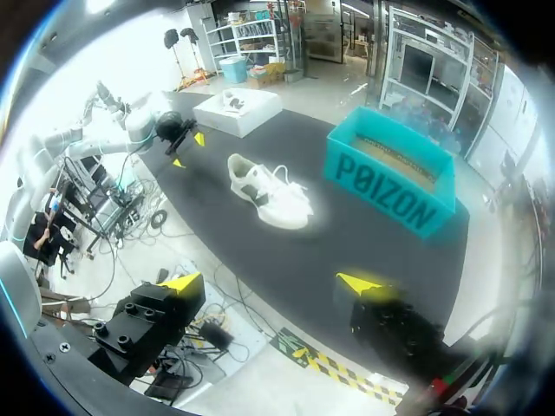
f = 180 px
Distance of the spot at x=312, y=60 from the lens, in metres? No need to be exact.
4.09
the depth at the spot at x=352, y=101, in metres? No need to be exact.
2.37
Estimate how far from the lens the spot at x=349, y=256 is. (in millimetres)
426
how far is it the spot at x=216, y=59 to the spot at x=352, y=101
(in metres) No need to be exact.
3.83
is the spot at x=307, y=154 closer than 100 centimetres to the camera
Yes.
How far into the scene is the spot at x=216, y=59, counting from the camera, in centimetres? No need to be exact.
354
